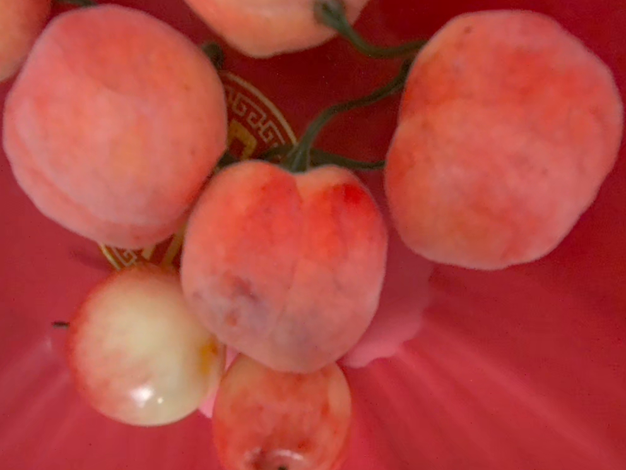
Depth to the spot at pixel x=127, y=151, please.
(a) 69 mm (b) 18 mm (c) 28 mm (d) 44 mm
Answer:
a
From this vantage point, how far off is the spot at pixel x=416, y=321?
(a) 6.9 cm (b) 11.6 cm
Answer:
b
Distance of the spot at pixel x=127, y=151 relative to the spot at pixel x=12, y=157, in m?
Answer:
0.025 m.
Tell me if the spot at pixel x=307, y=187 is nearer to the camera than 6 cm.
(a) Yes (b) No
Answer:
b
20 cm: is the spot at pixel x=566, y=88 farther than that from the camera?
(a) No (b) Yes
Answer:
a
